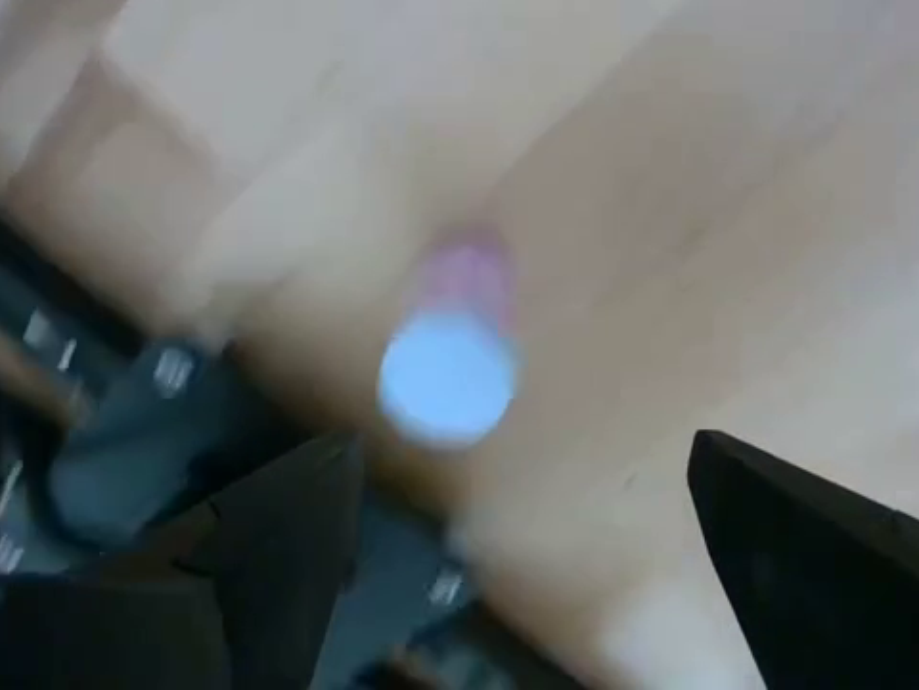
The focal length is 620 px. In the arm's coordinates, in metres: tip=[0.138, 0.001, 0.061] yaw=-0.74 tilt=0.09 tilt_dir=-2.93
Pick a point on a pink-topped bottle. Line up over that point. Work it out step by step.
Pink-topped bottle: at (452, 365)
Where the gripper would land: (522, 303)
Error right in the image ≈ -0.015 m
Error up in the image ≈ 0.009 m (measured in the arm's xy plane; from this camera angle, the point appears below the landing spot)
Image right, in the arm's axes = (cos(yaw), sin(yaw)) = (cos(-0.74), sin(-0.74)) = (0.738, -0.674)
Image up, in the arm's axes = (-sin(yaw), cos(yaw)) = (0.674, 0.738)
Move = error right × image right + error up × image up = -0.015 × (0.738, -0.674) + 0.009 × (0.674, 0.738) = (-0.005, 0.017) m
Goal = tip + move = (0.138, 0.001) + (-0.005, 0.017) = (0.133, 0.018) m
Length of the move = √((-0.005)² + 0.017²) = 0.018 m
Lined up before moving (within 0.02 m)? 0.018 < 0.02, so yes
